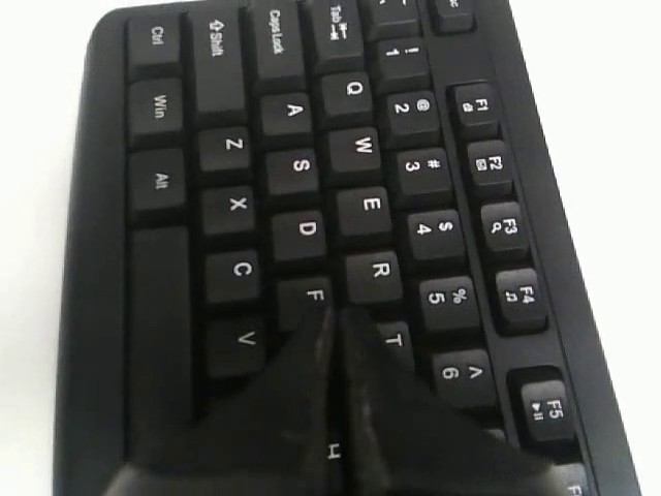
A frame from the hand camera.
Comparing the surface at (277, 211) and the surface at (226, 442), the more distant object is the surface at (277, 211).
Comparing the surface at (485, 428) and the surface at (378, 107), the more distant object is the surface at (378, 107).
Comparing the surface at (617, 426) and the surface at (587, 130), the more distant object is the surface at (587, 130).
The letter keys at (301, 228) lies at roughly 5.5 inches from the camera.
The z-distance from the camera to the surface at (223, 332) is 5.2 inches.
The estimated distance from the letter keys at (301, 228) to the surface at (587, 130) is 4.0 inches.
